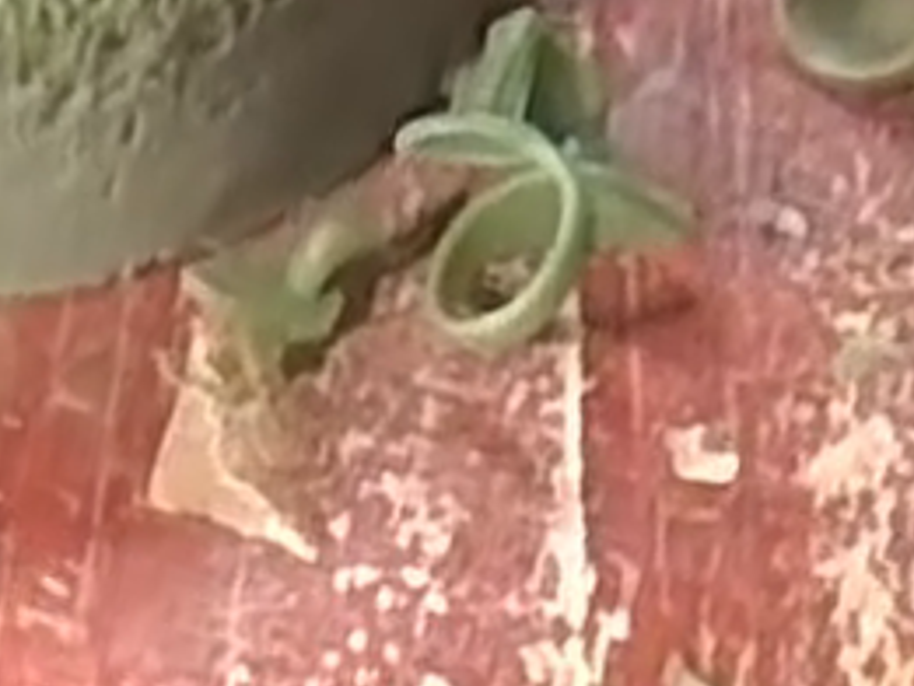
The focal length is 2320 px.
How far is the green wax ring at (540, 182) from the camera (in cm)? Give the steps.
Endpoints: (512, 11), (661, 249)
True size ≈ 2.9 cm
Size in the image = sqrt((661 - 512)^2 + (249 - 11)^2) = 281 px
Distance = focal length * true size / size in the image = 2320 * 2.9 / 281 = 23.9 cm
